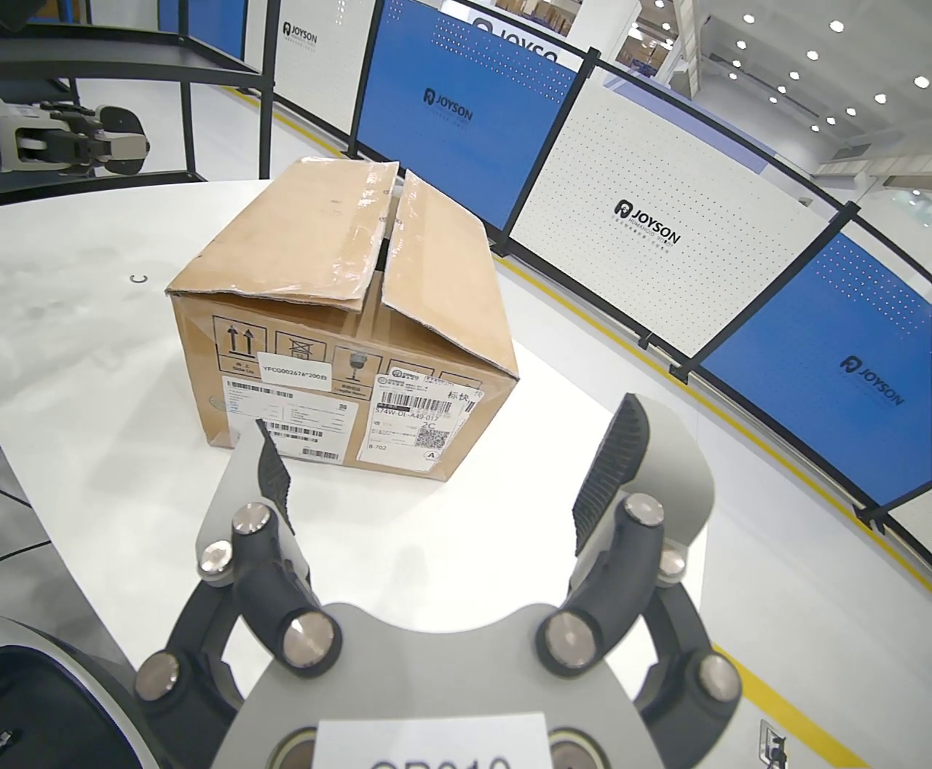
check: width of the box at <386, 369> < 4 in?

no

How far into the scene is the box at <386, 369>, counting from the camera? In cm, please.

26.1 cm

